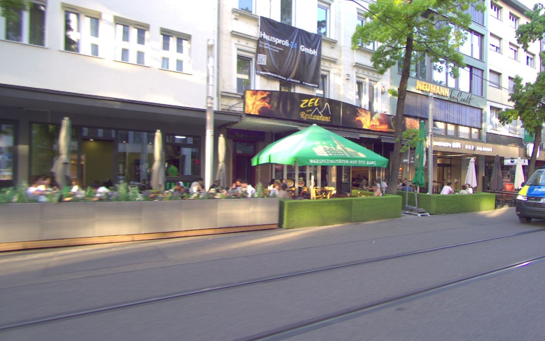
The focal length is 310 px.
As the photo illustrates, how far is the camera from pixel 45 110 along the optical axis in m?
10.9

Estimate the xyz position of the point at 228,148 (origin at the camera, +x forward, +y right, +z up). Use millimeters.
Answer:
(14254, -2012, 967)

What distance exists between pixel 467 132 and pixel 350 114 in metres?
15.1

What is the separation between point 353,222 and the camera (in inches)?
399

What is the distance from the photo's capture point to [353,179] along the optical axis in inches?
825

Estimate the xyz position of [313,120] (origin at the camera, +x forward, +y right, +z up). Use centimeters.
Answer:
(1388, 184, 215)

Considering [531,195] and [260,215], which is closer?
[260,215]

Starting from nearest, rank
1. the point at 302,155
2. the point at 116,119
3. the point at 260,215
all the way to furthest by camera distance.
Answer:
1. the point at 260,215
2. the point at 302,155
3. the point at 116,119

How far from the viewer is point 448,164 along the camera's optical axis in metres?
24.4

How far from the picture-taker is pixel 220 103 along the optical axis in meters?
14.0

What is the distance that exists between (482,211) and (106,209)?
47.9 ft

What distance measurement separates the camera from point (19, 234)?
6269mm

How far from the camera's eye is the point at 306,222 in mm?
9764

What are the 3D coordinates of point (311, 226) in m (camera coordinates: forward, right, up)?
(9.40, 1.22, -1.66)

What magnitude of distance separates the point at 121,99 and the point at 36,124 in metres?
5.31

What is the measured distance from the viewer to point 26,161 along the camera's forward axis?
10.7m

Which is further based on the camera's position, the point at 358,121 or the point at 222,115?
the point at 358,121

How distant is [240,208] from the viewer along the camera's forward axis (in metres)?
8.64

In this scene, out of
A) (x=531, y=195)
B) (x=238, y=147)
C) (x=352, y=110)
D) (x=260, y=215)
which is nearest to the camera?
(x=260, y=215)

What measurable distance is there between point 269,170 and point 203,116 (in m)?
4.74

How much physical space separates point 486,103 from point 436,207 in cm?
1823

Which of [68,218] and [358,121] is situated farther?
[358,121]

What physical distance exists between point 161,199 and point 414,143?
493 inches
